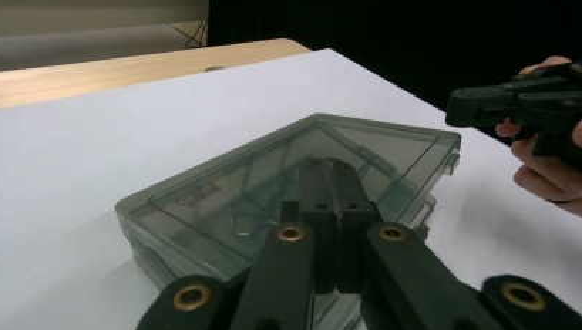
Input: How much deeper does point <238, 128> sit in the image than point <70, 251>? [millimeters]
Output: about 140 mm
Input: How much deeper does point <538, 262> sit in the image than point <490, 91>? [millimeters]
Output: about 79 mm
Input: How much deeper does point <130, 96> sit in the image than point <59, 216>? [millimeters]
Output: about 117 mm
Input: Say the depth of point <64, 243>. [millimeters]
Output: about 191 mm
